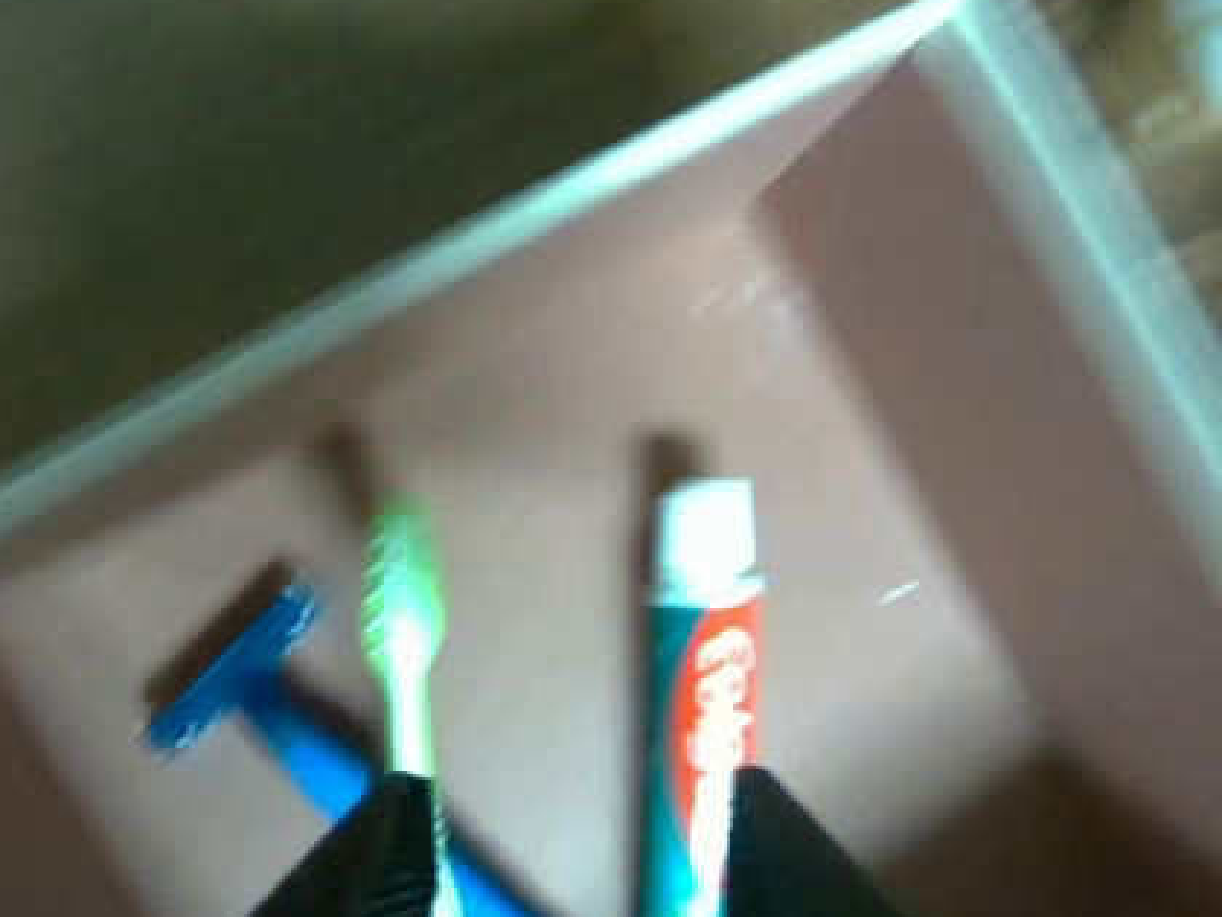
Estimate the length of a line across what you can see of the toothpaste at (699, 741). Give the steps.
Real size: about 2.0 cm
Edges: (653, 739), (752, 745)
Apparent size = sqrt((752 - 653)^2 + (745 - 739)^2) = 99 px
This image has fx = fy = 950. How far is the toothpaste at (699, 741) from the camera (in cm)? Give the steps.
Depth = focal length * real size / apparent size = 950 * 2.0 / 99 = 19.2 cm
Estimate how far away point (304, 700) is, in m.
0.196
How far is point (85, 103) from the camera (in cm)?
19.8
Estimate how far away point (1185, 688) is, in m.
0.163
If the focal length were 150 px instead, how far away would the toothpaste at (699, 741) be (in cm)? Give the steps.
Depth = focal length * real size / apparent size = 150 * 2.0 / 99 = 3.0 cm
